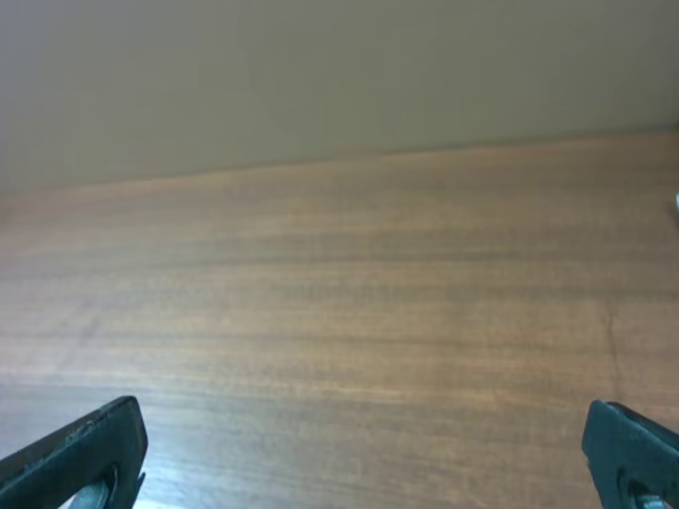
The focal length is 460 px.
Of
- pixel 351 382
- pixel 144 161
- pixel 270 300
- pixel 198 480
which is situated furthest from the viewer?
pixel 144 161

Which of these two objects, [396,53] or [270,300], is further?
[396,53]

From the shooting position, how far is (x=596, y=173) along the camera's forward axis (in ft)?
1.51

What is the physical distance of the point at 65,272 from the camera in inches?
21.44

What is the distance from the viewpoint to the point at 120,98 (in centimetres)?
64.2

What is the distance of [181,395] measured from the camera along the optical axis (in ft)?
1.14

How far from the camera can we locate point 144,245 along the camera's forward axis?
1.814 feet

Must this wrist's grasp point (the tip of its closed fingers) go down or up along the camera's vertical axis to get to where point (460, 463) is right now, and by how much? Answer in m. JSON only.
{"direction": "down", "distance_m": 0.084}

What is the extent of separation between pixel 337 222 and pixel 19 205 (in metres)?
0.56

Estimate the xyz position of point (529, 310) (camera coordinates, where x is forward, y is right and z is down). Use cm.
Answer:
(33.4, 14.3, 4.2)

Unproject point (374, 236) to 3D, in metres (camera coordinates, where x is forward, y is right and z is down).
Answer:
(0.459, 0.036, -0.018)

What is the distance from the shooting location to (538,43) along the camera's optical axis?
476 mm

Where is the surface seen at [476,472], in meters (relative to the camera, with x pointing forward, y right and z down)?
(0.250, 0.076, 0.122)

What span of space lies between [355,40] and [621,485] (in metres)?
0.53

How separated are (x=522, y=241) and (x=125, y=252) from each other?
0.44 metres

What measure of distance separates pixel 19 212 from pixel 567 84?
0.79 metres

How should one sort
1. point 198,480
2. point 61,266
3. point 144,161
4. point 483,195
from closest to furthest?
1. point 198,480
2. point 483,195
3. point 61,266
4. point 144,161

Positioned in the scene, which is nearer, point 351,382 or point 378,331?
point 351,382

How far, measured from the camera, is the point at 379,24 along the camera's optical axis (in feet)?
1.65

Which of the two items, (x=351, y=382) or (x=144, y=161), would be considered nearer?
(x=351, y=382)

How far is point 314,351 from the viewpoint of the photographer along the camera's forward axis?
1.159ft

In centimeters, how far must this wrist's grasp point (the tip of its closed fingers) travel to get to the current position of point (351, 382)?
23.3

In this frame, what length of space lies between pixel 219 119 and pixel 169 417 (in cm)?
41.9

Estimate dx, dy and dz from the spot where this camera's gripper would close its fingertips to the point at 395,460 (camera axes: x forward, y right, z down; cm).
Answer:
(17.3, 2.6, 8.6)

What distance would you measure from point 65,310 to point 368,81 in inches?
16.15

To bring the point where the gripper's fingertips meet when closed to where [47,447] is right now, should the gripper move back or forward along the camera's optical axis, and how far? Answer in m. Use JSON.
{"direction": "back", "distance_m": 0.022}

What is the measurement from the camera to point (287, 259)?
460 mm
